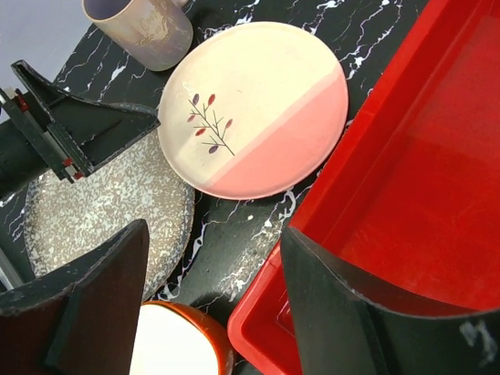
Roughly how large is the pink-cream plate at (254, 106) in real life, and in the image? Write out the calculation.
Real size: about 20.8 cm
Opposite edges: (171, 165), (334, 56)
Size in pixels = sqrt((334 - 171)^2 + (165 - 56)^2) = 196 px
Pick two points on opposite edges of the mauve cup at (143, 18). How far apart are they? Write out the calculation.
Real size: about 12.0 cm
Opposite edges: (89, 18), (187, 18)
Size in pixels = 187 - 89 = 98 px
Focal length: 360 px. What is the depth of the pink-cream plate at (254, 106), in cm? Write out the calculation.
Depth = focal length * real size / size in pixels = 360 * 20.8 / 196 = 38.2 cm
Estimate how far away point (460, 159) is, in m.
0.313
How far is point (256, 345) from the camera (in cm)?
28.5
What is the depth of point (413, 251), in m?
0.313
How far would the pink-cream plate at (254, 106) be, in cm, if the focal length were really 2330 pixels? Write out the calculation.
Depth = focal length * real size / size in pixels = 2330 * 20.8 / 196 = 247.3 cm
